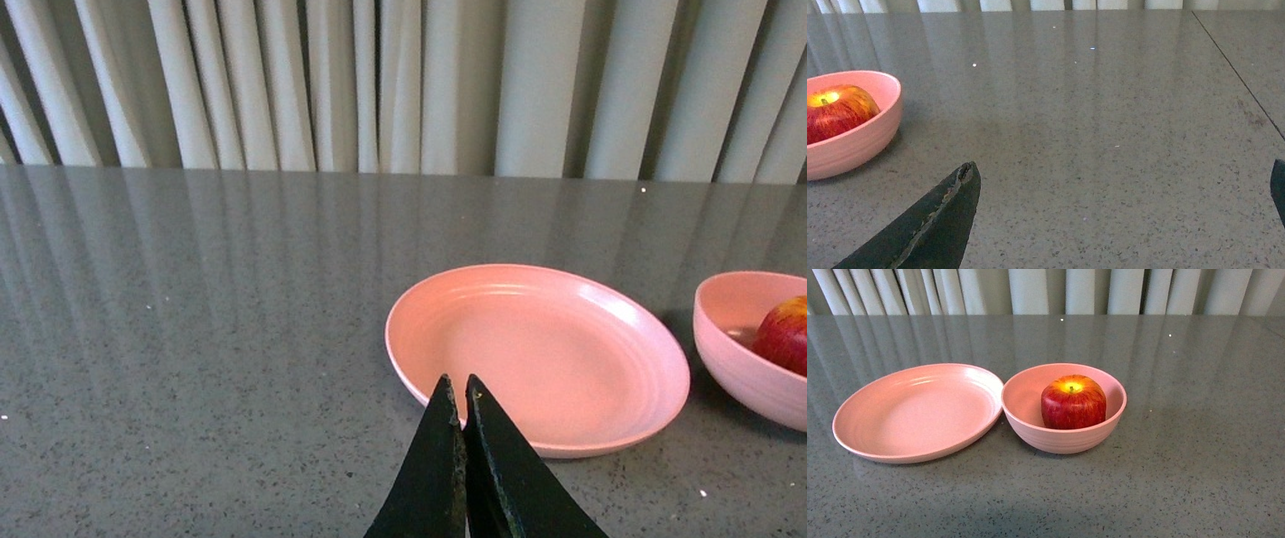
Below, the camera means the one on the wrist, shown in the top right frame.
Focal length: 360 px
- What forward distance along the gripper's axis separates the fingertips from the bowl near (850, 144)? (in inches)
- 6.2 inches
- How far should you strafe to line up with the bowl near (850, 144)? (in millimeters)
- 203 millimeters left
